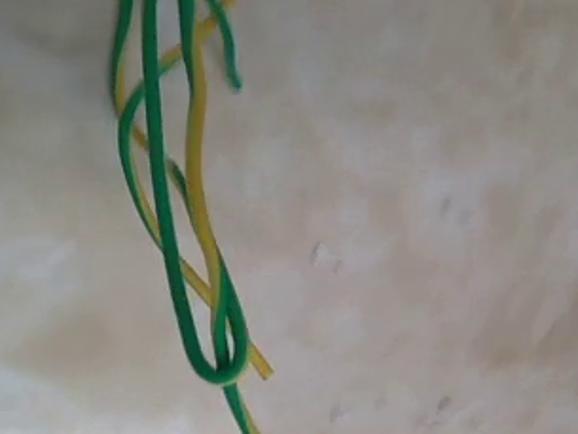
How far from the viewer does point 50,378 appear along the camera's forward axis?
19.7 centimetres

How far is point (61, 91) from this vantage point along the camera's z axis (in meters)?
0.189

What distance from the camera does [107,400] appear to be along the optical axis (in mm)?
204

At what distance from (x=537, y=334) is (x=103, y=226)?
0.565 ft

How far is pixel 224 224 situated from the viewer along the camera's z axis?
0.214 meters

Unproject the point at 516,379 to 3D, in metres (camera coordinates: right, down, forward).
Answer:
(0.089, 0.063, 0.280)

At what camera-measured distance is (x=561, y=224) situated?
278mm

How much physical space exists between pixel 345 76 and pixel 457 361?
0.110 m

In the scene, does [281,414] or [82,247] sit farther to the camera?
[281,414]

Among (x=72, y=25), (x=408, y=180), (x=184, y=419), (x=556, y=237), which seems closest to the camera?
(x=72, y=25)

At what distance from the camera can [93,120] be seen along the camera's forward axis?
194 millimetres

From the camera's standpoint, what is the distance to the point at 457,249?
0.256 meters

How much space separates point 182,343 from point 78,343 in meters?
0.029

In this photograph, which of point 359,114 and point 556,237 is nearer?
point 359,114

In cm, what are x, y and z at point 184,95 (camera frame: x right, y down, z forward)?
(-2.7, -3.1, 20.3)

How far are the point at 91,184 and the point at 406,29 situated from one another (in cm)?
10.6

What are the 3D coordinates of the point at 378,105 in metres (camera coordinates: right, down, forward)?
(0.028, -0.034, 0.232)

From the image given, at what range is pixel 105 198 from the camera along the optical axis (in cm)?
19.7

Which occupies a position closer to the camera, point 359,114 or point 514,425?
point 359,114

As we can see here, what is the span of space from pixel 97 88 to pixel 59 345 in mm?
66

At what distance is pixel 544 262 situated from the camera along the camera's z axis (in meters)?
0.277

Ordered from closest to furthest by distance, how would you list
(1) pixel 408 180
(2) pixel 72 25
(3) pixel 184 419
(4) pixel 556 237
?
1. (2) pixel 72 25
2. (3) pixel 184 419
3. (1) pixel 408 180
4. (4) pixel 556 237
